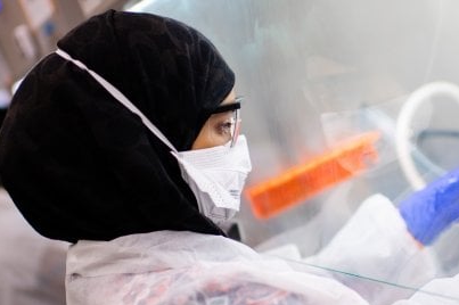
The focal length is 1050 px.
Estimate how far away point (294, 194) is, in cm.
197.0
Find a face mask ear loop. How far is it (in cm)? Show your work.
Position in the image: (120, 98)
Edges: (57, 49), (178, 150)
Apparent size = sqrt((178 - 57)**2 + (150 - 49)**2) = 158 px
Real size ~ 19.9 cm
Depth = focal length * real size / apparent size = 1050 * 19.9 / 158 = 132.2 cm
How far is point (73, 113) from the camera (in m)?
1.33
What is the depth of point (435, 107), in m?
1.96
